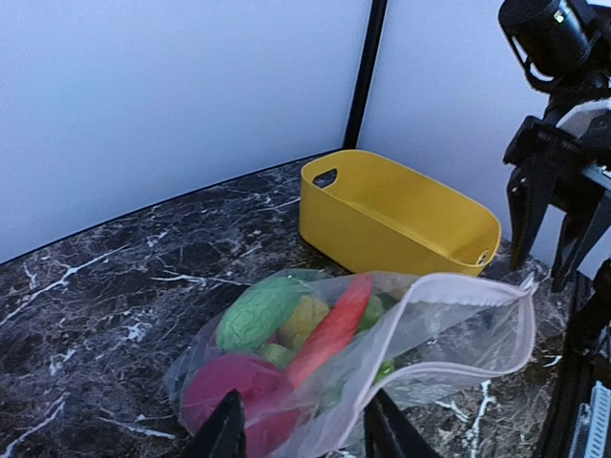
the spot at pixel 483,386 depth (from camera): 0.346m
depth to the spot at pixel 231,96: 0.608m
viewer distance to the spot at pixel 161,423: 0.272m
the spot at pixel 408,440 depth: 0.061m
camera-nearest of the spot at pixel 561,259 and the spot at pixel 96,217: the spot at pixel 561,259
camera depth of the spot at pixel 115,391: 0.287m
